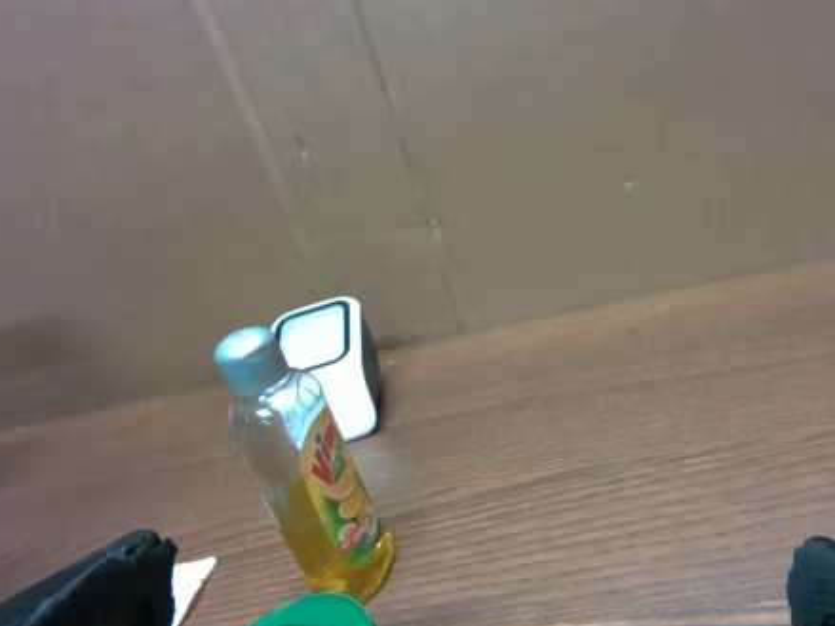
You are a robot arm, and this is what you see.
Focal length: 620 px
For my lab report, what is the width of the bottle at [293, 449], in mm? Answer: 49 mm
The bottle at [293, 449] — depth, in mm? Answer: 315 mm
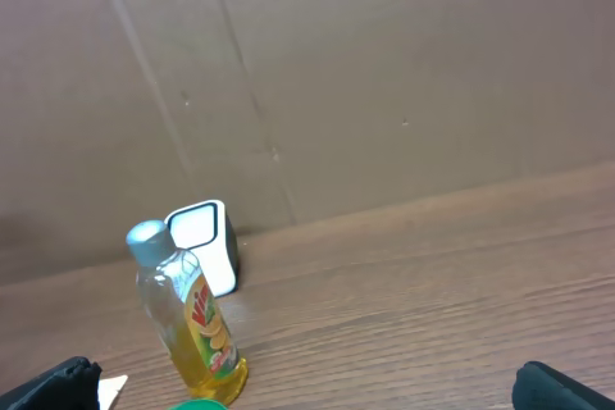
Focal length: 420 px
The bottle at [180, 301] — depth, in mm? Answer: 315 mm
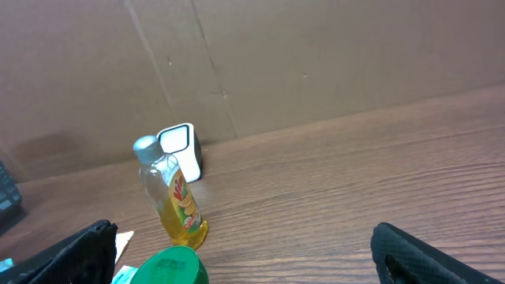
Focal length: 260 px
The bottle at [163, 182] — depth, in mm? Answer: 314 mm
